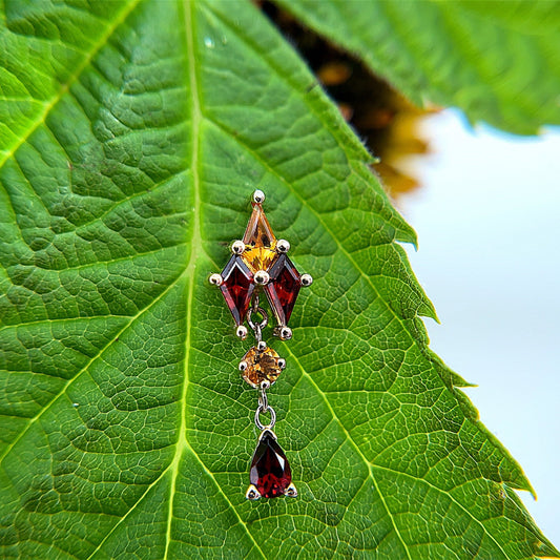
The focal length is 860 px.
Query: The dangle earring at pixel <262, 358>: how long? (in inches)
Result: 1 in.
